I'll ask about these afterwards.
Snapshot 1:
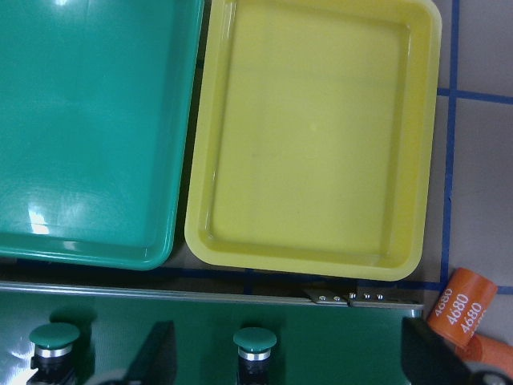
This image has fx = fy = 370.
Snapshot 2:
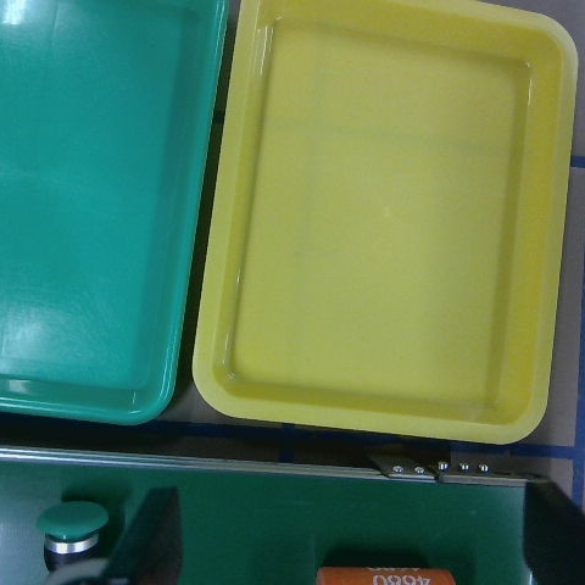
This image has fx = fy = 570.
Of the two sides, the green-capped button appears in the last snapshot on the left.
